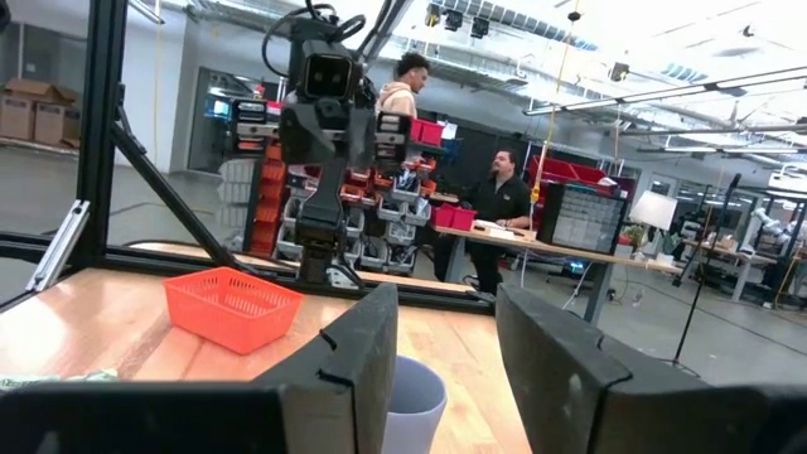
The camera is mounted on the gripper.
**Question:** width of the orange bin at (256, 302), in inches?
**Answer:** Around 6.3 in

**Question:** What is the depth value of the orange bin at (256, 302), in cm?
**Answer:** Around 58.1 cm

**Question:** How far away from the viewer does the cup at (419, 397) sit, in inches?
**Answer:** Around 13.6 in

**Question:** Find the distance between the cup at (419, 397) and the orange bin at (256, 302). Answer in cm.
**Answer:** Around 32.7 cm

